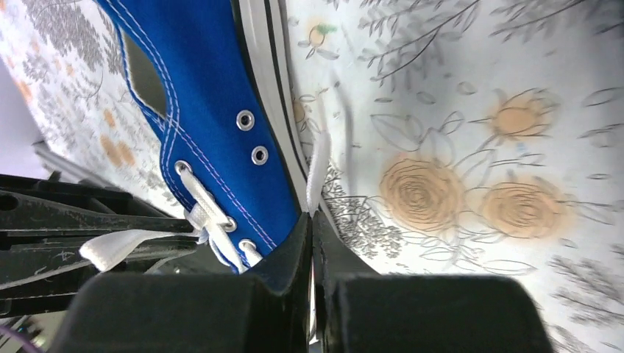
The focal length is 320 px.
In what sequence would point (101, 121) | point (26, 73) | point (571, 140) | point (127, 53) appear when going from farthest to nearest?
1. point (26, 73)
2. point (101, 121)
3. point (127, 53)
4. point (571, 140)

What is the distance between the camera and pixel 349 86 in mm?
147

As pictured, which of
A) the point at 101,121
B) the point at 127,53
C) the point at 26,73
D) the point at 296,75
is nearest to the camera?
the point at 127,53

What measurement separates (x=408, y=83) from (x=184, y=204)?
11.7 centimetres

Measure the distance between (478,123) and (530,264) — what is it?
0.217ft

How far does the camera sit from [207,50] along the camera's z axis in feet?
0.415

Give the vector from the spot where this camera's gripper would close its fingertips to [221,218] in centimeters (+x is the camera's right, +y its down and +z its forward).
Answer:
(-4.5, 0.1, 0.6)

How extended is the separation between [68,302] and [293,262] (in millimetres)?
170

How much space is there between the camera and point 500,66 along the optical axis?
0.109 m

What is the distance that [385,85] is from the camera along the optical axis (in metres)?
0.137

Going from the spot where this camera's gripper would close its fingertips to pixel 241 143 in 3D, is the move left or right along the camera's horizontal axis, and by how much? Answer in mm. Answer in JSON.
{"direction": "left", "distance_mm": 32}

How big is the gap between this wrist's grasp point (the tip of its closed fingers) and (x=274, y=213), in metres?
0.022

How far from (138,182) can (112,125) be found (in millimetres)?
66

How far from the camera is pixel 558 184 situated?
0.115 meters

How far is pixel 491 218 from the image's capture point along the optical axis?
0.136m

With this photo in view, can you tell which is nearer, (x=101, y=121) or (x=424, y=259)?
(x=424, y=259)

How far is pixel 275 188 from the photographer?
0.158 metres

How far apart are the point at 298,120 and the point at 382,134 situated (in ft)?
0.164

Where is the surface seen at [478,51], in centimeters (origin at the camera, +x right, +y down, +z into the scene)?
(5.8, -4.5, 11.1)

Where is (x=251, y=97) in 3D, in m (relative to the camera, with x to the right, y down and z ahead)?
(-0.028, -0.037, 0.141)

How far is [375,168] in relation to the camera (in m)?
0.160

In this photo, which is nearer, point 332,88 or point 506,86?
point 506,86

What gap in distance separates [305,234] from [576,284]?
112 millimetres

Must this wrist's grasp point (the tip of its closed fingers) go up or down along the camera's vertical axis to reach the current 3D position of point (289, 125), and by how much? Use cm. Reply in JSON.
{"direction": "up", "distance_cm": 4.7}

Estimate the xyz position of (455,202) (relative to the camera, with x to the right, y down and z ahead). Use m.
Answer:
(0.063, 0.010, 0.142)

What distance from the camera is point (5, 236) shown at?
0.137 m

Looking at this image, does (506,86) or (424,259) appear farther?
(424,259)
